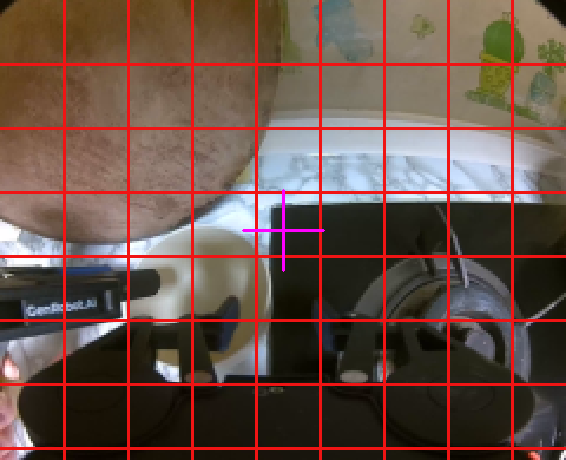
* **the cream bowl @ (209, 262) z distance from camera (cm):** 19.3
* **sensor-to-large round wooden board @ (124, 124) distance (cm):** 14.6
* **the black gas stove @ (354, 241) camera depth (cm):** 24.1
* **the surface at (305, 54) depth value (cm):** 22.0
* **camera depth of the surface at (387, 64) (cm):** 21.9
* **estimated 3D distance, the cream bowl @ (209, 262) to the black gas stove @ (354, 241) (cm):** 13.3
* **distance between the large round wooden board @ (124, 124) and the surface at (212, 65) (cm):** 7.4
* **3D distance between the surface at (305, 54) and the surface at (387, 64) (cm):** 9.0
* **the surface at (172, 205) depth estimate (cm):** 22.8
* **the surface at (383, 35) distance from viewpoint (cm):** 19.1
